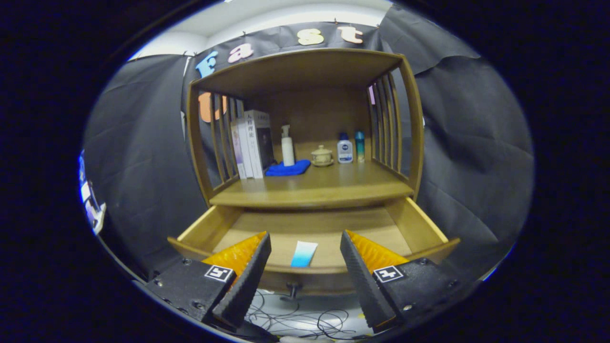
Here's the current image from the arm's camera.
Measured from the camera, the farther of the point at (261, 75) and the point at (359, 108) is the point at (359, 108).
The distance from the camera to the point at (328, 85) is 50.2 cm.
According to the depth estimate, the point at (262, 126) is 53.2 cm from the camera.
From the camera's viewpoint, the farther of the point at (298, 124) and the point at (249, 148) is the point at (298, 124).
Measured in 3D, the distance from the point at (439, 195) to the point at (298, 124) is 87.4 cm.
